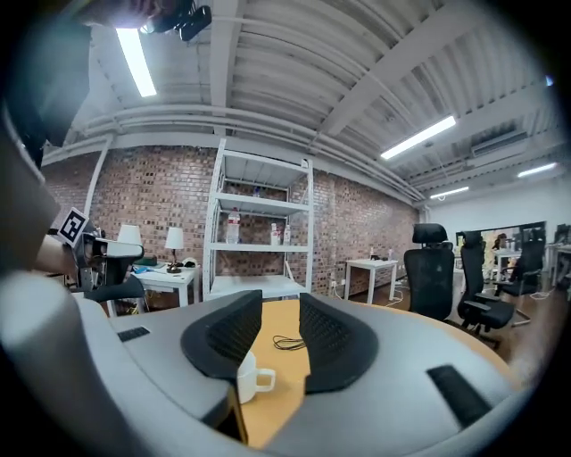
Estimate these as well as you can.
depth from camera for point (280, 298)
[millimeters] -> Approximately 1668mm
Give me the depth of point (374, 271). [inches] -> Approximately 66.2in
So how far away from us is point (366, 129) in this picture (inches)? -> Approximately 69.0in
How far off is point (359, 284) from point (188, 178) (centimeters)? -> Approximately 321.5cm
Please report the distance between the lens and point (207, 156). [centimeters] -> Approximately 156.2cm
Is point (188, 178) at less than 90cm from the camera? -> Nope
